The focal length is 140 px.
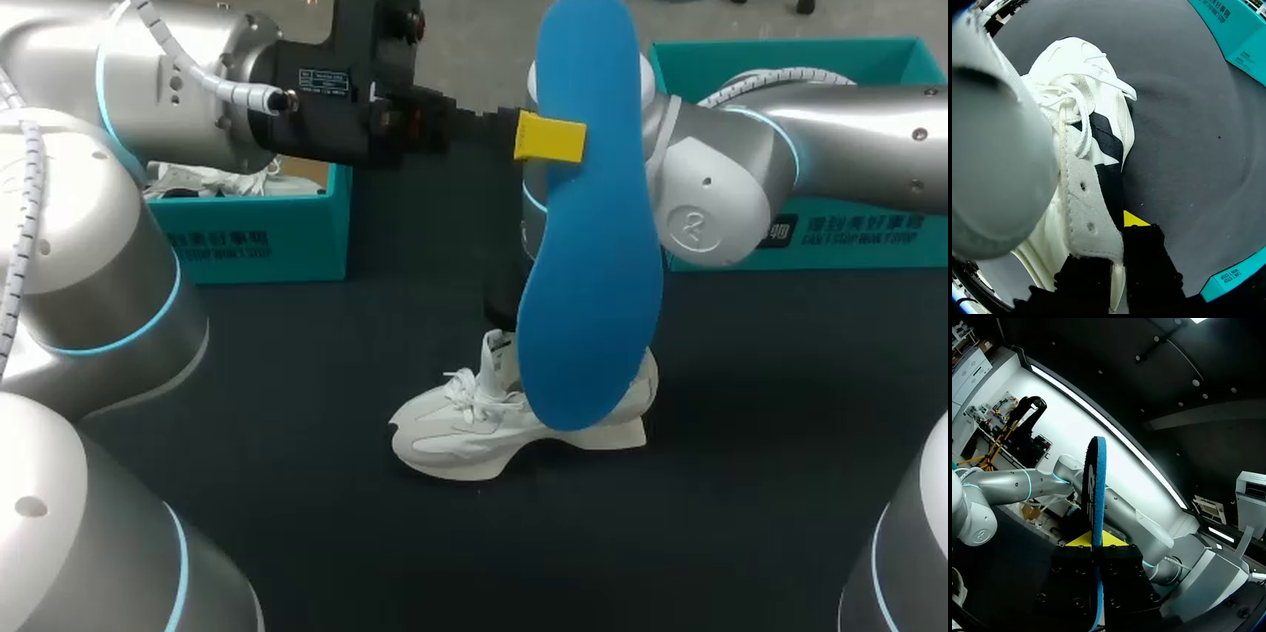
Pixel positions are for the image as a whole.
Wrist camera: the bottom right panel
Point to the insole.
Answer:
(1097, 501)

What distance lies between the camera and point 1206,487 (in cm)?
345.1

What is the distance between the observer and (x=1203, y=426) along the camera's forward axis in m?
2.046

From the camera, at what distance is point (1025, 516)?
2.101 metres

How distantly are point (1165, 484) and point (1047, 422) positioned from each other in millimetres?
3461

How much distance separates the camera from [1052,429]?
2.767 metres

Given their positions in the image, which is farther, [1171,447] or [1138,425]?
[1171,447]

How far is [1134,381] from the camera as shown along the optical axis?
228.3cm

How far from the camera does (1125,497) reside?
361.0 centimetres

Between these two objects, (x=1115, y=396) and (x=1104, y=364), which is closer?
(x=1104, y=364)

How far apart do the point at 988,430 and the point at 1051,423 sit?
1455 mm

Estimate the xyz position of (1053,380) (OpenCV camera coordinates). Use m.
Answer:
(-1.150, -2.062, 2.271)

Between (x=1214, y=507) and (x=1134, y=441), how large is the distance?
2.410 m

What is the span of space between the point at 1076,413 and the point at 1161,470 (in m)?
2.544

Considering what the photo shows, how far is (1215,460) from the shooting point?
242.5cm

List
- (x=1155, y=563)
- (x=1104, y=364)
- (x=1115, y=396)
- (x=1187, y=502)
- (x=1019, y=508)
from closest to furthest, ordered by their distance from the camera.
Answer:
(x=1155, y=563)
(x=1019, y=508)
(x=1104, y=364)
(x=1115, y=396)
(x=1187, y=502)

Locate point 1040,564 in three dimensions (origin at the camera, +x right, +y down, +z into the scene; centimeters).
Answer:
(-36.5, 49.3, 56.9)

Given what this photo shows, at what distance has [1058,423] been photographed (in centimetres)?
280.4
